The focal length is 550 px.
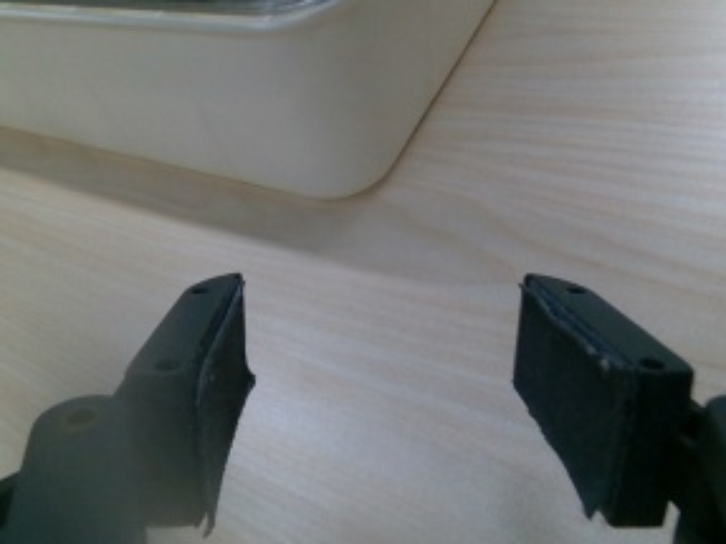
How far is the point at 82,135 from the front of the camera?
9.86 inches

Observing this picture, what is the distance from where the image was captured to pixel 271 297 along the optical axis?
0.190 metres

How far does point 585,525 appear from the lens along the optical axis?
0.131m

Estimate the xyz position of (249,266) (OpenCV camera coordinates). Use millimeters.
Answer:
(-42, -2, 200)

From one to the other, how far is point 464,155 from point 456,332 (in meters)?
0.078

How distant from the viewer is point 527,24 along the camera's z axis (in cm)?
25.8

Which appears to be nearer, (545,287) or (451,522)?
(545,287)

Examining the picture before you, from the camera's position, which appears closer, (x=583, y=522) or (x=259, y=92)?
(x=583, y=522)

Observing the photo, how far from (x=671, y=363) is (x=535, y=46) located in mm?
210

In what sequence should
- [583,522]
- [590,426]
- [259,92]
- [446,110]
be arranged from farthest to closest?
[446,110] → [259,92] → [583,522] → [590,426]

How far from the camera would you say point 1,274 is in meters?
0.225

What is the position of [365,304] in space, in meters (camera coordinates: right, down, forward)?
(0.001, 0.011, 0.181)

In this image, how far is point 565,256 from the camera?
0.584 feet

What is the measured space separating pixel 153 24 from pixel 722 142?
0.190 meters

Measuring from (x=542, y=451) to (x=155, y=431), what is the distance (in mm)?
107

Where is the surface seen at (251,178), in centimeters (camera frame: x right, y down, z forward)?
(-4.4, -3.7, 21.6)

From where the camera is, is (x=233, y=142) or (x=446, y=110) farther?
(x=446, y=110)

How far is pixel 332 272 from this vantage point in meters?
0.192

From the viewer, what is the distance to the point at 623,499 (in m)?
0.075

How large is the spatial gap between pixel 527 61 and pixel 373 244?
114mm

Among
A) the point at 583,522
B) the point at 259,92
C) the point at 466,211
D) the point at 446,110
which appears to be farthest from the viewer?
the point at 446,110

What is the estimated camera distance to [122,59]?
18.5 cm

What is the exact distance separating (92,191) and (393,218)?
0.144m
